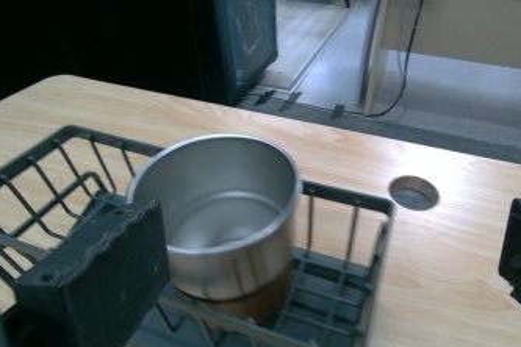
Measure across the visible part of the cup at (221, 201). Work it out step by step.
Real size ~ 8.6 cm
Opposite edges: (187, 141), (268, 282)
Apparent size = sqrt((268 - 187)**2 + (282 - 141)**2) = 163 px
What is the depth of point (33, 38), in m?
1.067
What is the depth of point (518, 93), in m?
1.915
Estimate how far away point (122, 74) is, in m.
1.353
